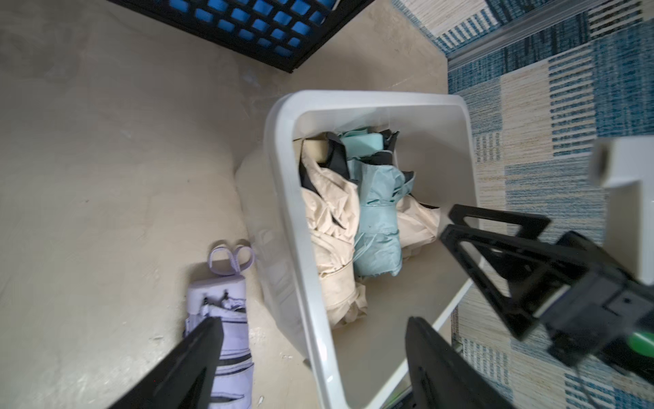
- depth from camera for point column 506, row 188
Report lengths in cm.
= 54.8
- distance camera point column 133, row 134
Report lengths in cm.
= 20.1
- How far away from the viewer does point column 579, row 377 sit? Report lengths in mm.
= 437
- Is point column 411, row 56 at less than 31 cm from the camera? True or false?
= false
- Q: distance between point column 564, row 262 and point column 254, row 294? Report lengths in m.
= 0.267
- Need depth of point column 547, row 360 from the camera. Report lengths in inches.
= 18.4
